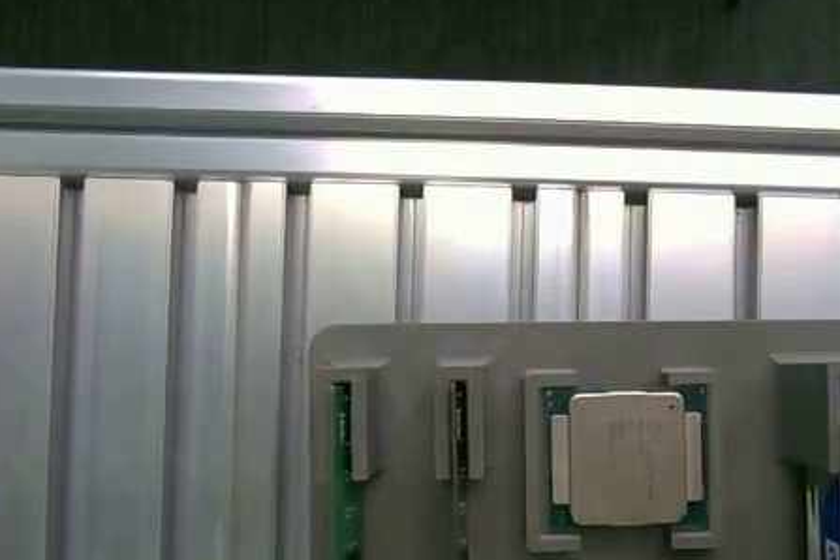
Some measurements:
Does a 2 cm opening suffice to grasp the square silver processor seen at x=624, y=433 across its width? no
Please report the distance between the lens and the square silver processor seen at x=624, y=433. approx. 23.9 cm
